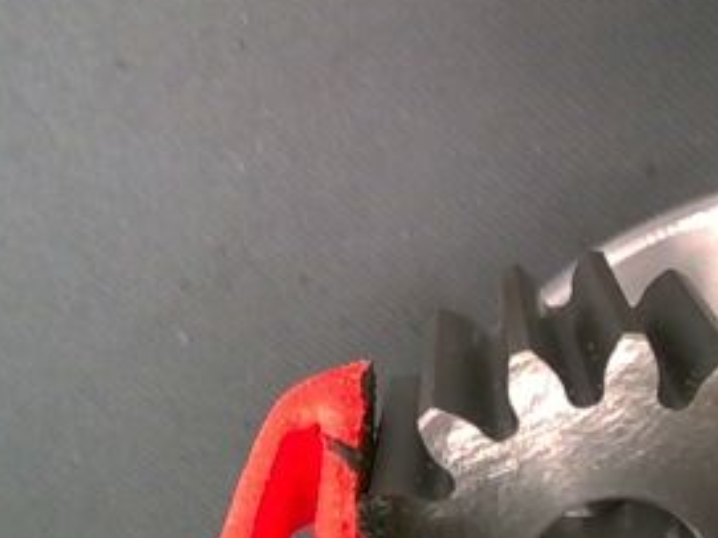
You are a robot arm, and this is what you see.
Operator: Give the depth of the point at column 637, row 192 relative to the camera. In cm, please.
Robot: About 14 centimetres from the camera.
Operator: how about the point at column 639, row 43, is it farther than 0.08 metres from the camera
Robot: Yep
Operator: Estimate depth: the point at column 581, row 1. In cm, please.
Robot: Roughly 13 centimetres from the viewpoint.
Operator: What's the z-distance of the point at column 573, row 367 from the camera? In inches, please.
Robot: Around 3 inches.
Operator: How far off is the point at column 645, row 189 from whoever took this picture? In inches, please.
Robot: That's 5 inches.
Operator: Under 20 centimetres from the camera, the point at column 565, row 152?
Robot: Yep
